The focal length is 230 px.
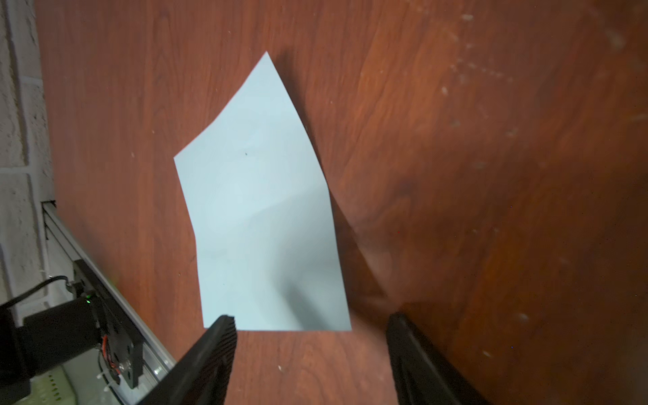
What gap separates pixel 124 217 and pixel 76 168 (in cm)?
15.2

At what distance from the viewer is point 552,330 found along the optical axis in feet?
0.225

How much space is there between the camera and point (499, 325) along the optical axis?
76 millimetres

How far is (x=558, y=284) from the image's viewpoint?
67 mm

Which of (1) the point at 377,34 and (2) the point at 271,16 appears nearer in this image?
(1) the point at 377,34

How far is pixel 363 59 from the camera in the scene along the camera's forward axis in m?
0.089

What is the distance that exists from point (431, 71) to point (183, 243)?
0.633ft

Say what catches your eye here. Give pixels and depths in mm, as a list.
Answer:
- paper (259, 210): 128 mm

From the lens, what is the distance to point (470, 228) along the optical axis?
0.077 metres

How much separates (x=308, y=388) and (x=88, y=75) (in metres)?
0.351

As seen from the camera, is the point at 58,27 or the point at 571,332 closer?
the point at 571,332

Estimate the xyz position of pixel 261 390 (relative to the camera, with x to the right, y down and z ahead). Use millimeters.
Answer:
(-35, 119, 152)

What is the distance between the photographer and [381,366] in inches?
3.99

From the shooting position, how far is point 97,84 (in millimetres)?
236

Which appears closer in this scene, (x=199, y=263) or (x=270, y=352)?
(x=270, y=352)

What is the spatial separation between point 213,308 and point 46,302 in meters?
0.614

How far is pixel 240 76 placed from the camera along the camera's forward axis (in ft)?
0.409

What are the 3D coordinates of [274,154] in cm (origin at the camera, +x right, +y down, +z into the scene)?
(-2.0, -2.2, 11.6)
